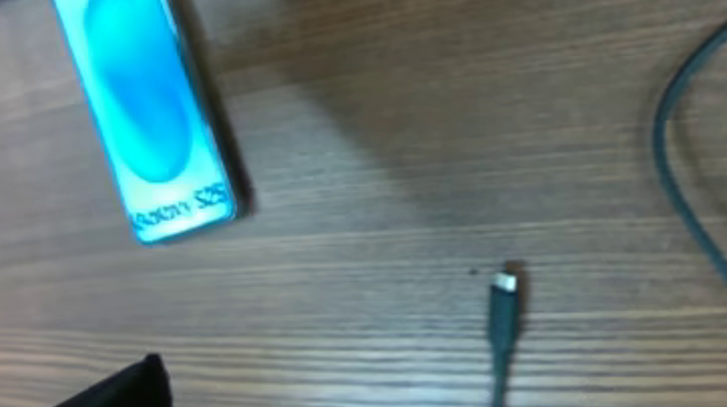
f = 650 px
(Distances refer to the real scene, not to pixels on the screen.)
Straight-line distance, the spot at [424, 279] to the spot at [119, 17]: 18.3 cm.
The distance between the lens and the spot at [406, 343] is 27.6 cm.
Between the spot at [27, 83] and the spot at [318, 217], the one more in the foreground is the spot at [318, 217].
